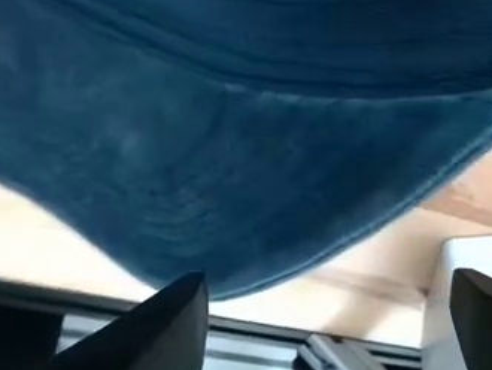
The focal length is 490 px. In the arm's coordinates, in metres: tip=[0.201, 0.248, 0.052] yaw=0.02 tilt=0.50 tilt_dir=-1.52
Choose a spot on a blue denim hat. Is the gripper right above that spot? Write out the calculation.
Blue denim hat: pixel (52, 82)
Going straight down, the gripper lands at: (336, 249)
Error right in the image ≈ -0.075 m
Error up in the image ≈ 0.020 m
Image right, in the arm's axes = (cos(yaw), sin(yaw)) = (cos(0.02), sin(0.02)) = (1.000, 0.020)
Image up, in the arm's axes = (-sin(yaw), cos(yaw)) = (-0.020, 1.000)
Move = error right × image right + error up × image up = -0.075 × (1.000, 0.020) + 0.020 × (-0.020, 1.000) = (-0.075, 0.018) m
Goal = tip + move = (0.201, 0.248) + (-0.075, 0.018) = (0.126, 0.266) m
Distance to move = √((-0.075)² + 0.018²) = 0.077 m
Lined up (within 0.02 m)? 0.077 ≥ 0.02, so no
